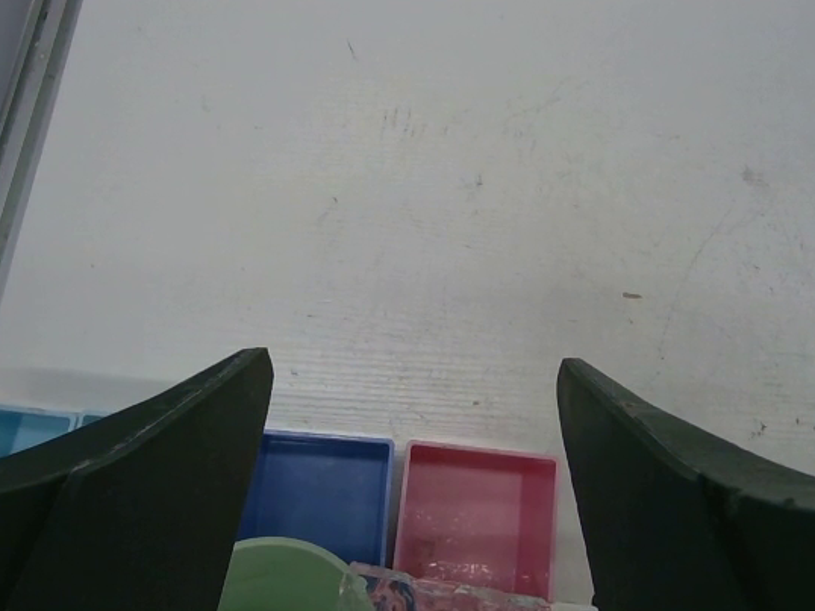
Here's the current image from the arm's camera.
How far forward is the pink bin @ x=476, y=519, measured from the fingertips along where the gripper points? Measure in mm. 37
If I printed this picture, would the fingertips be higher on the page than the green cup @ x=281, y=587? yes
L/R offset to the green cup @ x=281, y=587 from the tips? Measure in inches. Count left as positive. 2.0
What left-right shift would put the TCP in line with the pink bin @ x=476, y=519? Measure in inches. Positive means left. -1.2
